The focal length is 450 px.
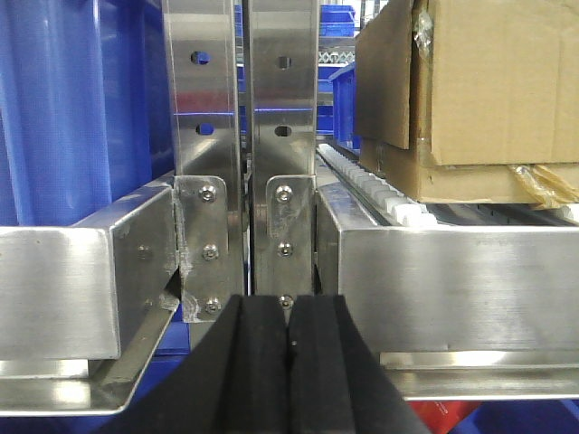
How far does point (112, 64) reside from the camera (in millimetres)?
294

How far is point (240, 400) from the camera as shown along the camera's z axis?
3.10 inches

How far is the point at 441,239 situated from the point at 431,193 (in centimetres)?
9.5

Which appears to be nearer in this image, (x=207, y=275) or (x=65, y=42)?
(x=65, y=42)

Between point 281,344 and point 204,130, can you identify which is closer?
point 281,344

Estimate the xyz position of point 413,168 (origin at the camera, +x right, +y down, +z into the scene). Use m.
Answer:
(0.106, -0.023, 0.353)

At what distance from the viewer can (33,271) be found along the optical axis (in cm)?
22.2

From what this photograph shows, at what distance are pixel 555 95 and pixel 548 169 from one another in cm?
7.6

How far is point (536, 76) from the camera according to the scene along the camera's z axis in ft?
1.203

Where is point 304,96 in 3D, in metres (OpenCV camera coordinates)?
(0.018, -0.072, 0.317)

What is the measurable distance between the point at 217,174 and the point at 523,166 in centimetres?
22.6

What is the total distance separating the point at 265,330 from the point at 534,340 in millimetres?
203

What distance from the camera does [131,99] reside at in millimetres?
338

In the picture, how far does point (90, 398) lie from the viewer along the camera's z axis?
0.777 feet

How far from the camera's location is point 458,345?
24.0 cm

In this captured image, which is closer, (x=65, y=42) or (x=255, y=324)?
(x=255, y=324)

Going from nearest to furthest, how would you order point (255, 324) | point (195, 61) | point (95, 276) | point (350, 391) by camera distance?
point (350, 391), point (255, 324), point (95, 276), point (195, 61)

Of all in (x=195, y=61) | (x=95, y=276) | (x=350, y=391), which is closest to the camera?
(x=350, y=391)

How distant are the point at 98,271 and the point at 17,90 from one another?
11.0 centimetres

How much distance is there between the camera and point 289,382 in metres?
0.081

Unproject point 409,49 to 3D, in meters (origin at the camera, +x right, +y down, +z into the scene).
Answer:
(0.108, -0.124, 0.374)

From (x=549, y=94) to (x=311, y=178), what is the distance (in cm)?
20.8

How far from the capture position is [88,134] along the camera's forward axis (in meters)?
0.275
